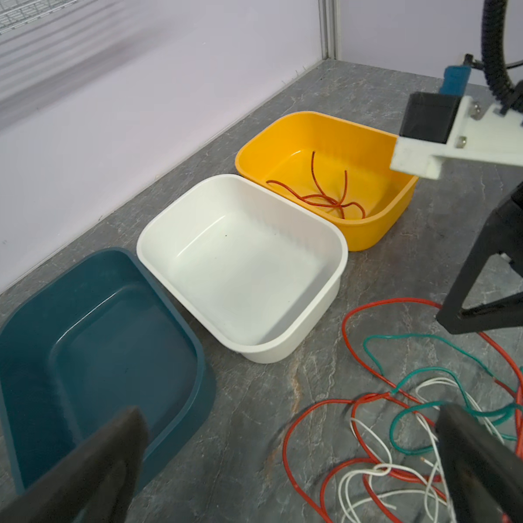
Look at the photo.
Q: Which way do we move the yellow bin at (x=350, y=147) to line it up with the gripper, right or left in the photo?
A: Left
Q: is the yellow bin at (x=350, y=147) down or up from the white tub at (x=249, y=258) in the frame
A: Up
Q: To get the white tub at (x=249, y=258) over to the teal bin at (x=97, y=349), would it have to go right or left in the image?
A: Left
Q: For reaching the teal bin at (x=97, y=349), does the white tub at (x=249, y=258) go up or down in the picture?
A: Down
